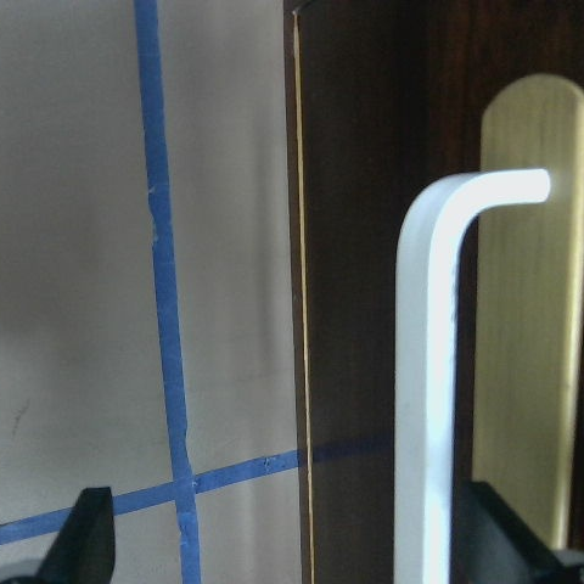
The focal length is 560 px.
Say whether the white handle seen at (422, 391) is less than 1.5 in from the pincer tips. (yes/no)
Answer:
no
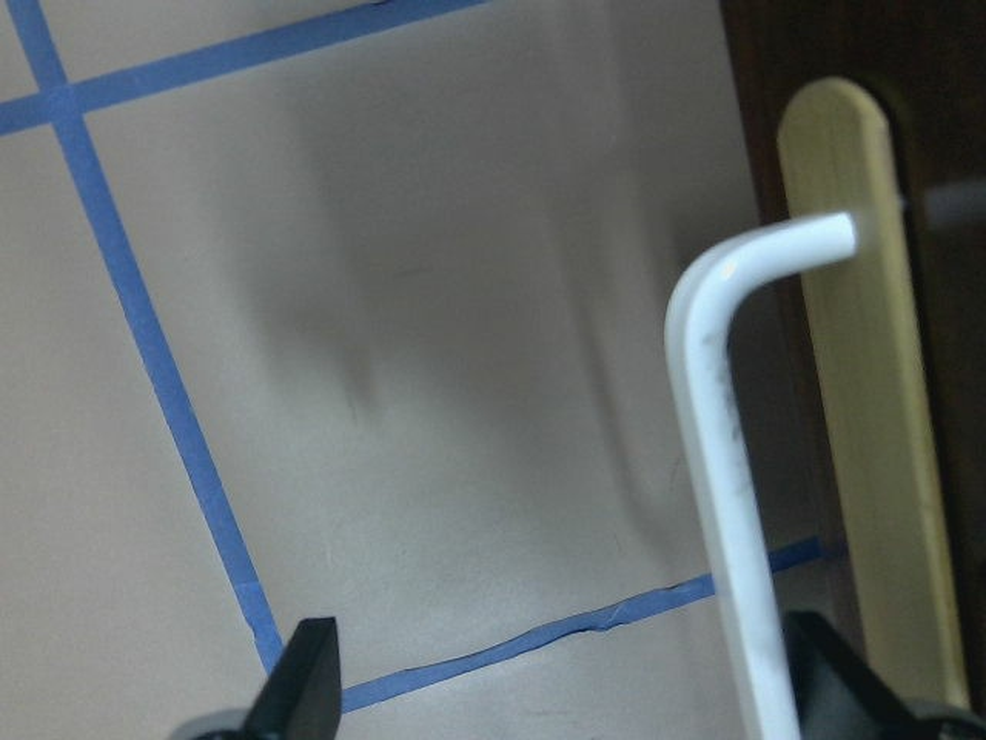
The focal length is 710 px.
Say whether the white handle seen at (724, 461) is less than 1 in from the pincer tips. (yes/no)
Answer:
no
